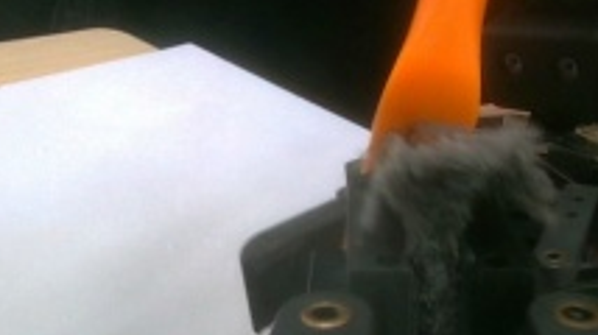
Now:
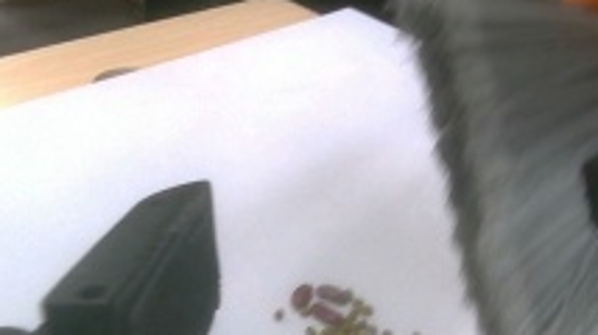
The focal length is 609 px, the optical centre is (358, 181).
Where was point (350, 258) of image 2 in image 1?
[150, 321]
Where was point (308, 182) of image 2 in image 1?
[113, 234]
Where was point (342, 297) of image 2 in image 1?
out of view
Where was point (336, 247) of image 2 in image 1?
[135, 309]
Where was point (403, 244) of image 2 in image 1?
[216, 302]
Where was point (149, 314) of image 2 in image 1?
on the gripper
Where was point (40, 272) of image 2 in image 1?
out of view
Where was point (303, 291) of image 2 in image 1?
out of view
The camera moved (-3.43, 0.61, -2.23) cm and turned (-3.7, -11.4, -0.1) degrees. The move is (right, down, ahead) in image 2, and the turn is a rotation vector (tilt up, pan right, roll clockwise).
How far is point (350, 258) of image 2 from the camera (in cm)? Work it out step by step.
In image 1: (150, 321)
Lens distortion: small
Without the rotation = (150, 321) rotated by (3.7, 11.4, 0.1) degrees = (280, 274)
Parallax in x = 280 − 350 = -70 px
Pixels from centre = 280 − 358 = -78 px
Depth = (focal length × move right − pixels from centre × move ahead) ÷ parallax = (609 × (-3.43) − (-78) × (-2.23)) ÷ (-70) = (-2088.87 − 173.94) ÷ (-70) = -2262.81 ÷ (-70) = 32.3 cm
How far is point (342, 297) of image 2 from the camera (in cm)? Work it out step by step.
In image 1: out of view, so can't triangulate
Estimated depth ≈ 29.2 cm
